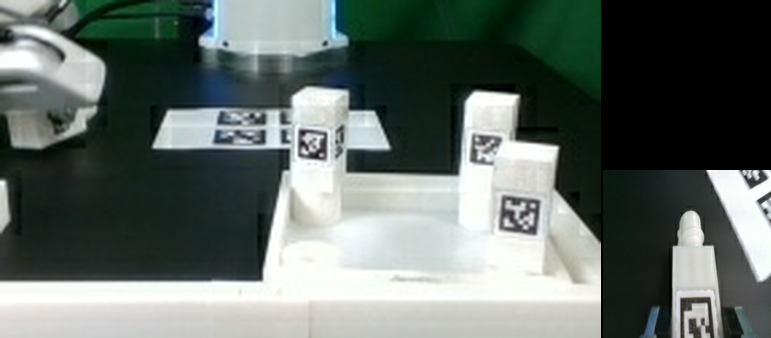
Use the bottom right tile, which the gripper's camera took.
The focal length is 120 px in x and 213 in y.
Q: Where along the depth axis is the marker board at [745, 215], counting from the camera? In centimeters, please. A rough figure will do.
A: 15 centimeters
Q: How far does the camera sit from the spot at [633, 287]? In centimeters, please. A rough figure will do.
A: 11 centimeters
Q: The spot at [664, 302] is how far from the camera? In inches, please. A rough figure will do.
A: 4 inches
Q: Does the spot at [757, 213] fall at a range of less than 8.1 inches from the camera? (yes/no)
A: yes
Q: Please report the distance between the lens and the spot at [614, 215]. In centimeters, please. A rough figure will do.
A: 13 centimeters
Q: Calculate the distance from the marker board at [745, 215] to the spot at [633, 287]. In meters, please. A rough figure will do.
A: 0.14 meters
